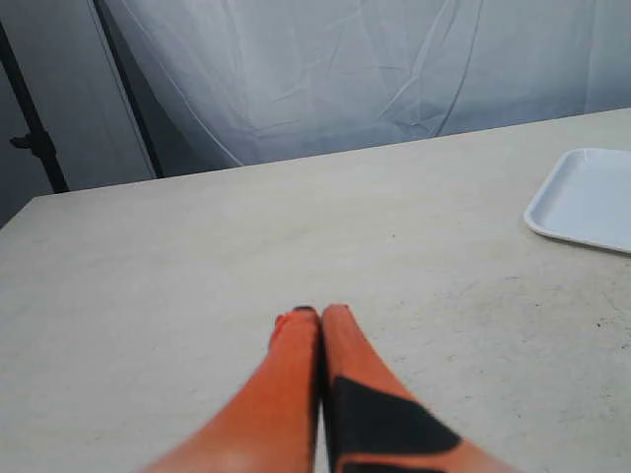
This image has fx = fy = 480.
Would point x=45, y=359 be more than 60 cm from the camera in this shot? Write 1 for yes and 0 for no. 0
Is point x=232, y=167 out past 100 cm from the camera? Write 1 for yes and 0 for no. 0
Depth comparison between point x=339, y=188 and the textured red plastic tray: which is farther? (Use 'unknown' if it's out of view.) unknown
